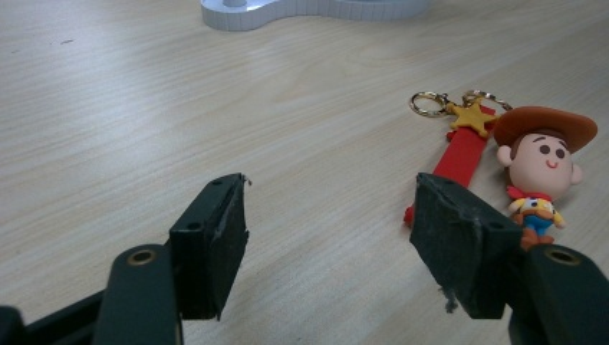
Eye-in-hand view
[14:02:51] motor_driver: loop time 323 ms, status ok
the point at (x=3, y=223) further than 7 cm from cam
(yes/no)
Yes.
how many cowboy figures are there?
just one
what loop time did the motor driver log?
the motor driver logged a loop time of 323 ms.
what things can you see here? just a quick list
a cowboy keychain, a grey object at the back, a table, gripper fingers
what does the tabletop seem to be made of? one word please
wood
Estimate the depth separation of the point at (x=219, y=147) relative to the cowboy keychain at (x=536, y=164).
3 cm.
